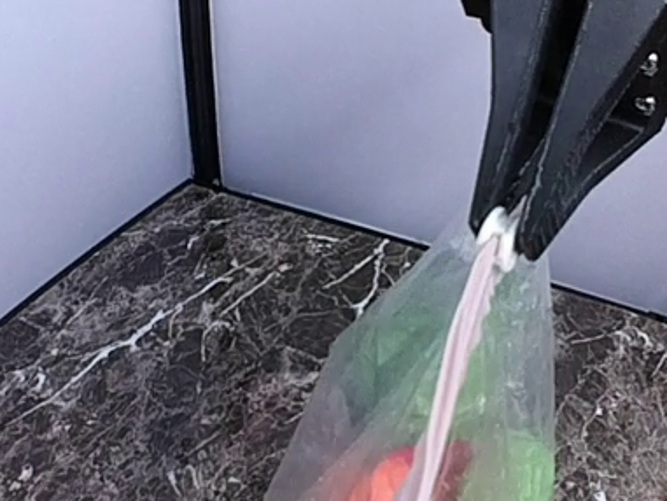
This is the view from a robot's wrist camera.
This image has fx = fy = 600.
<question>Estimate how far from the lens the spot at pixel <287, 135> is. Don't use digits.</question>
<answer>Seven hundred ninety-seven millimetres</answer>
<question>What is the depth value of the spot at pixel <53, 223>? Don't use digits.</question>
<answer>Six hundred forty-nine millimetres</answer>
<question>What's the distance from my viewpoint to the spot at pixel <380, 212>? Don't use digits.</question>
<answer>Seven hundred ninety millimetres</answer>
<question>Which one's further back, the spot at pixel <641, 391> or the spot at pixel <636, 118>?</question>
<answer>The spot at pixel <641, 391></answer>
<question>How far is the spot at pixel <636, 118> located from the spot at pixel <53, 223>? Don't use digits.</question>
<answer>Six hundred thirty-eight millimetres</answer>
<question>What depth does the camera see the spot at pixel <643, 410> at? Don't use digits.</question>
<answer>Four hundred eighty-three millimetres</answer>
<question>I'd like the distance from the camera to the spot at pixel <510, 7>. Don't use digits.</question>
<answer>One hundred fifty-four millimetres</answer>
